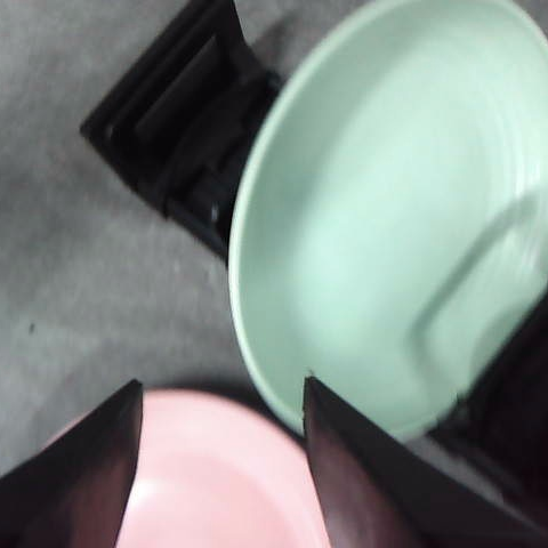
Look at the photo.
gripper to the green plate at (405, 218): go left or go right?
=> Right
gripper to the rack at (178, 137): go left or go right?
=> Left
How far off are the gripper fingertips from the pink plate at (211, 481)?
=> 19.7 cm
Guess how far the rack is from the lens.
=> 32.1 cm
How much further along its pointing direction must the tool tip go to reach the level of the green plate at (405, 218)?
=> 14.4 cm
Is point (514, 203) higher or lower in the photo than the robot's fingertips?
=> Higher
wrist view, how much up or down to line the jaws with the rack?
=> 3.4 cm up
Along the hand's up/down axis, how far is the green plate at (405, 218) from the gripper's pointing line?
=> 0.4 cm up
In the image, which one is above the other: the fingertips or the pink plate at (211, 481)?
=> The fingertips
